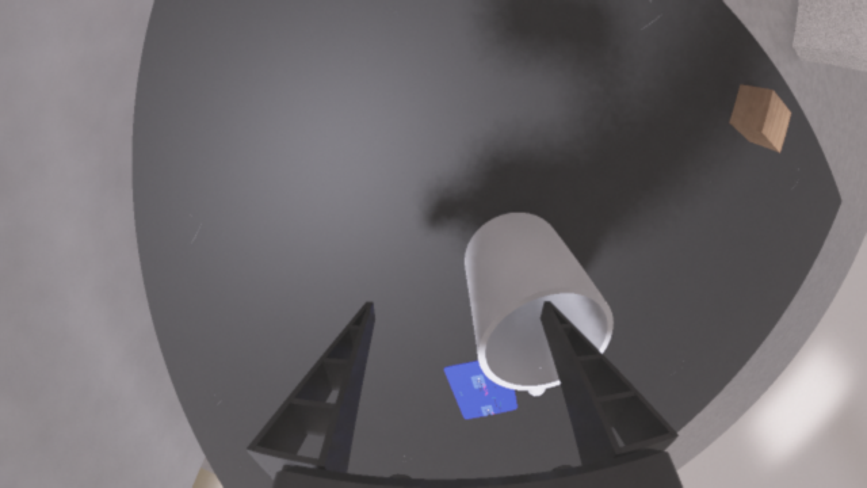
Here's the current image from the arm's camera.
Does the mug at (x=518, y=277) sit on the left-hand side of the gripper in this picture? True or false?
False
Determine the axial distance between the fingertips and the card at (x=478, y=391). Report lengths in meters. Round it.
The approach depth from the fingertips to the card at (x=478, y=391) is about 0.07 meters.
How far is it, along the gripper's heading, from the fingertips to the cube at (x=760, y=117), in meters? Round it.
Projected onto the approach axis, the distance from the fingertips to the cube at (x=760, y=117) comes to 0.05 meters.
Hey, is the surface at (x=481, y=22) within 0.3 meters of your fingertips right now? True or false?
True
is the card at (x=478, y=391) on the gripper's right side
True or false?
True
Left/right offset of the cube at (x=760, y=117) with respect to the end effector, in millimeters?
The left-right offset of the cube at (x=760, y=117) with respect to the end effector is 213 millimeters right.
